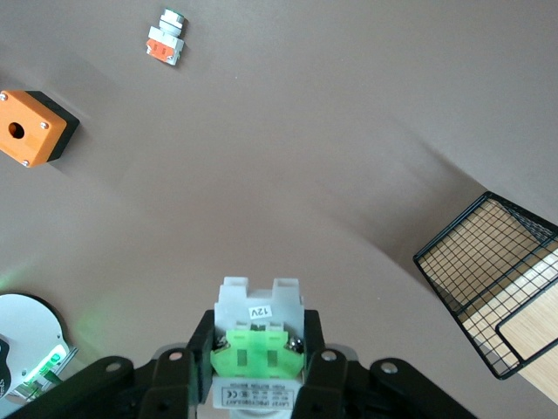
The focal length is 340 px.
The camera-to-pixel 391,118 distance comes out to 48.6 centimetres.
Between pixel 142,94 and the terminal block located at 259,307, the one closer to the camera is the terminal block located at 259,307.
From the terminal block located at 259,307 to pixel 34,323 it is 63.8 centimetres.
